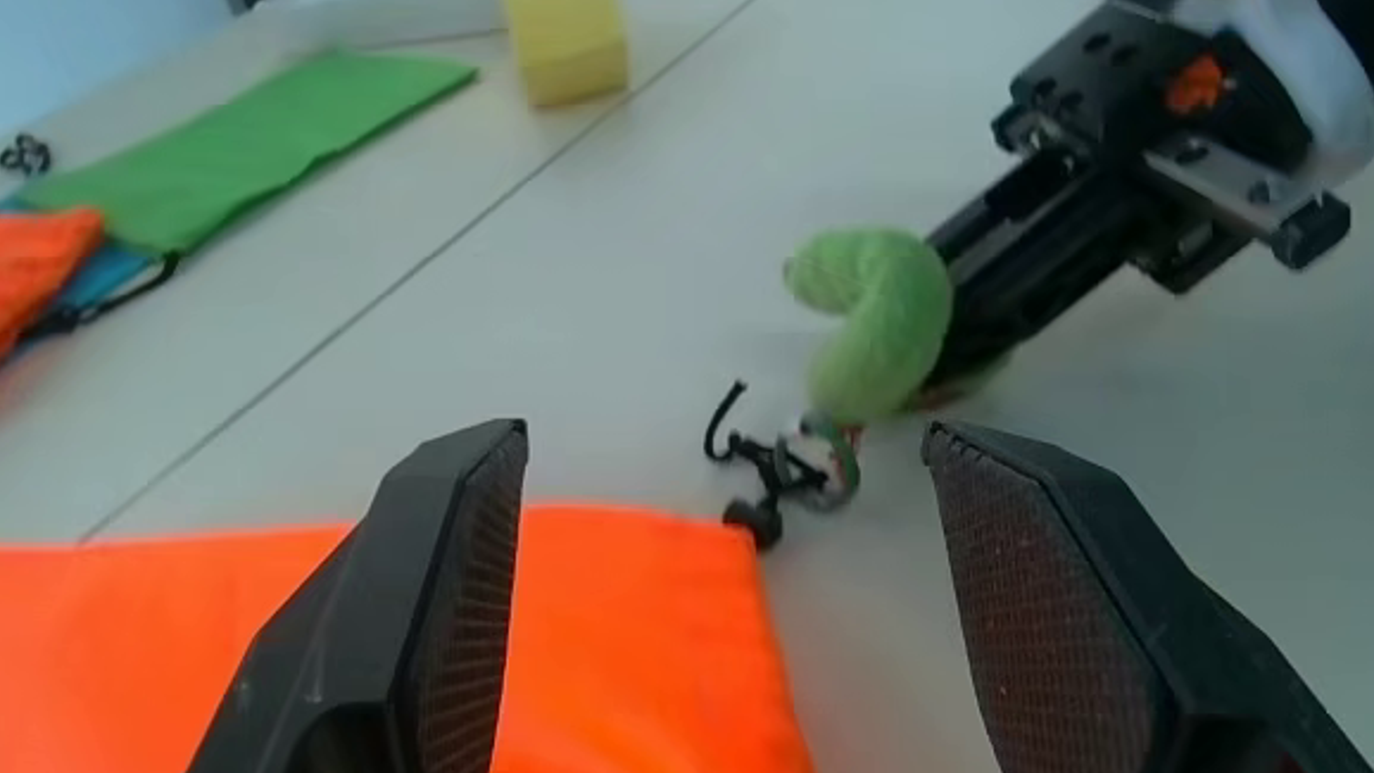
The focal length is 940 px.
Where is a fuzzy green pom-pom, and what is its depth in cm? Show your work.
Pixel: (883, 277)
Endpoints: (857, 230), (896, 411)
Size in pixels = sqrt((896 - 857)^2 + (411 - 230)^2) = 185 px
Real size: about 4.1 cm
Distance from the camera = focal length * real size / size in pixels = 940 * 4.1 / 185 = 20.8 cm
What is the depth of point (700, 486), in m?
0.23
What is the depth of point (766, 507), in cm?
21.8
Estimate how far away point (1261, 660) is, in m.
0.06
